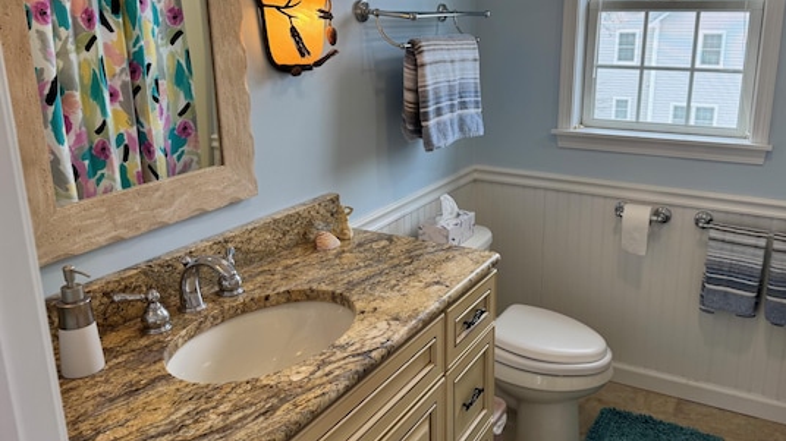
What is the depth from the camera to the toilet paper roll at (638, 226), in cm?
252.3
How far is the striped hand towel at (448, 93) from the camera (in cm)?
213.9
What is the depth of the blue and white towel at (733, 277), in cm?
237.7
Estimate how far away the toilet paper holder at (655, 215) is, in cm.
252.1
